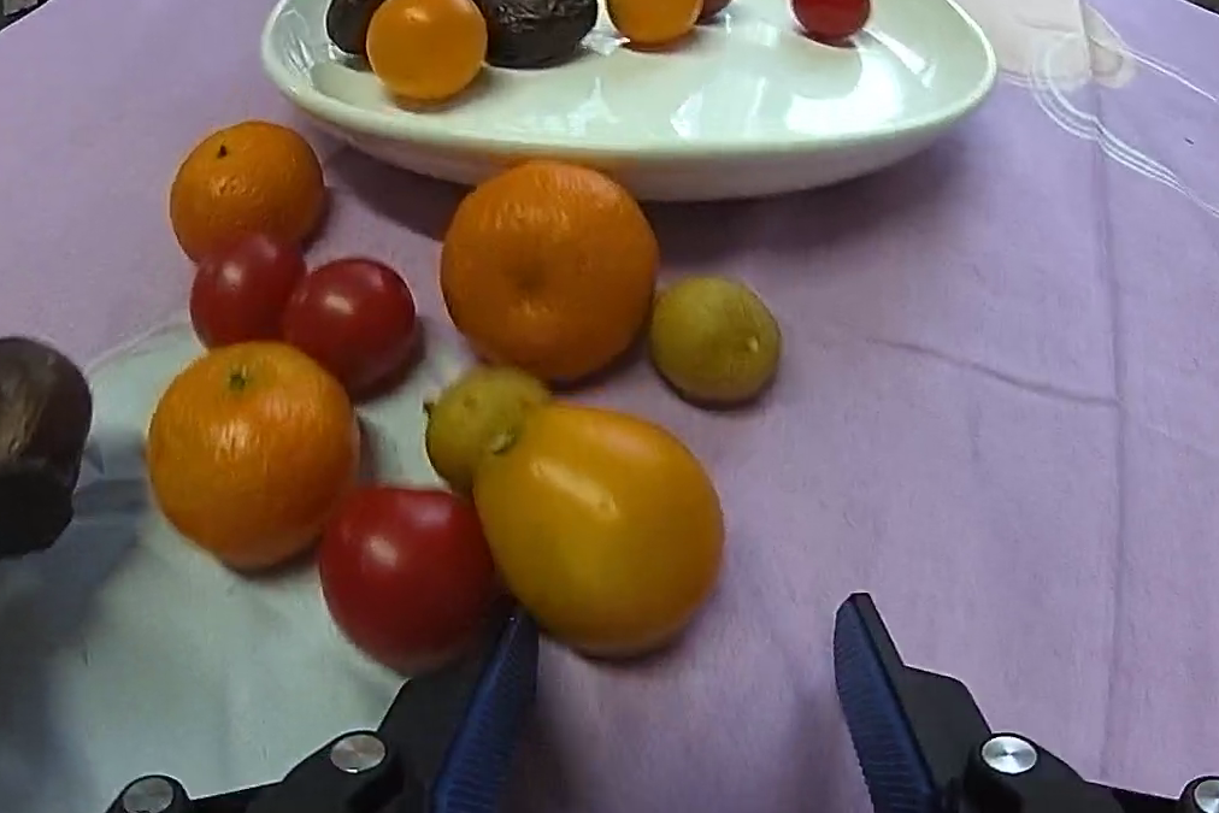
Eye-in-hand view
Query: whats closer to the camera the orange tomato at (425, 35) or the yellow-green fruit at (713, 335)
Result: the yellow-green fruit
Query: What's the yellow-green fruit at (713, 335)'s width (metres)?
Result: 0.027 metres
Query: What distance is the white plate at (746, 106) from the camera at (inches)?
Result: 8.8 inches
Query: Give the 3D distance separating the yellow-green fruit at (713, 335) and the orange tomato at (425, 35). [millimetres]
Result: 132 millimetres
